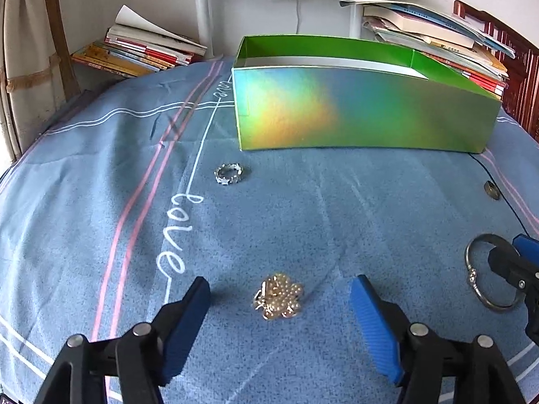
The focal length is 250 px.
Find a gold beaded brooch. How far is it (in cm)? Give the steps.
Location: (279, 296)
Endpoints: (260, 288), (298, 310)
Size in the image = √((298 − 260)² + (310 − 288)²) = 44 px
True size ≈ 2.1 cm
Depth = focal length × true size ÷ size in the image = 250 × 2.1 ÷ 44 = 11.9 cm
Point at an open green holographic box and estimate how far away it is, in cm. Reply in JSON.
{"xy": [360, 117], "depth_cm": 18.6}
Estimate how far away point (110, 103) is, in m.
0.333
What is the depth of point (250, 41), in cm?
28.6
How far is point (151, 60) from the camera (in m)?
0.392
